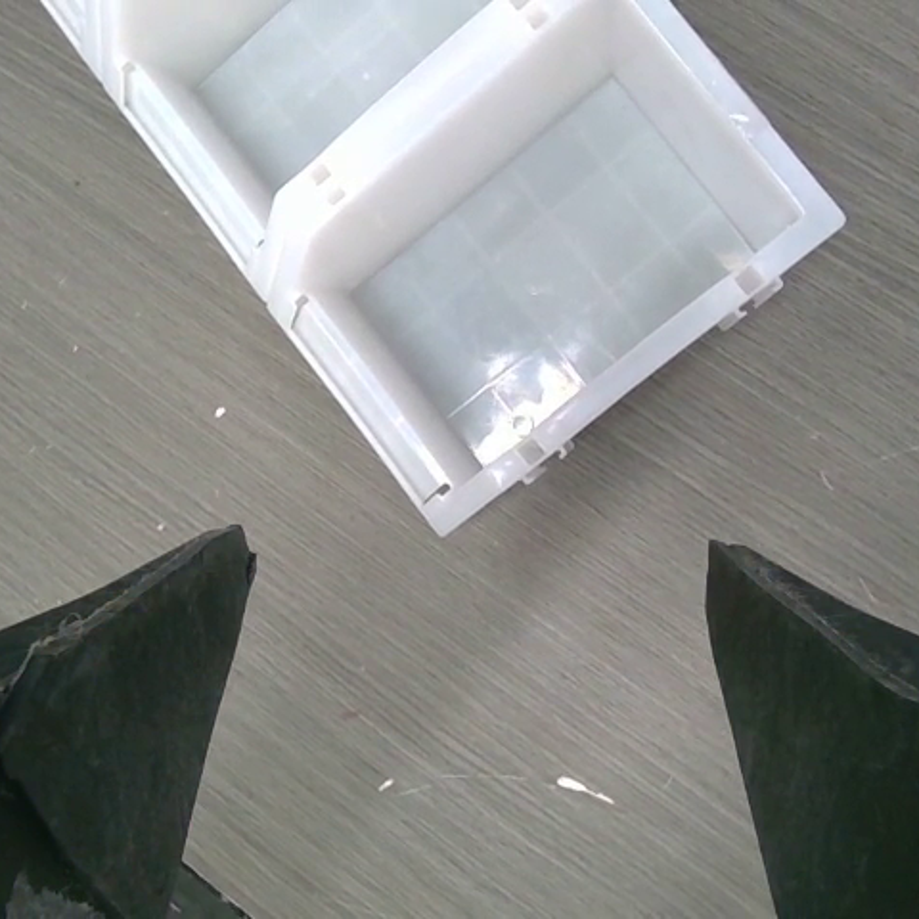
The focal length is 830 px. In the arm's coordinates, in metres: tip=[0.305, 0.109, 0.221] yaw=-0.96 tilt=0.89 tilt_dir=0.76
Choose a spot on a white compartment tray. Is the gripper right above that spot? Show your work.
White compartment tray: at (504, 196)
Going straight down, the gripper lands at: (565, 501)
Gap right in the image ≈ -0.026 m
Gap up in the image ≈ 0.128 m
Image right, in the arm's axes = (cos(yaw), sin(yaw)) = (cos(-0.96), sin(-0.96)) = (0.574, -0.819)
Image up, in the arm's axes = (-sin(yaw), cos(yaw)) = (0.819, 0.574)
Move = gap right × image right + gap up × image up = -0.026 × (0.574, -0.819) + 0.128 × (0.819, 0.574) = (0.090, 0.095) m
Target = tip + move = (0.305, 0.109) + (0.090, 0.095) = (0.395, 0.204) m
Length of the move = √(0.090² + 0.095²) = 0.131 m
Lined up (within 0.02 m)? 0.131 ≥ 0.02, so no
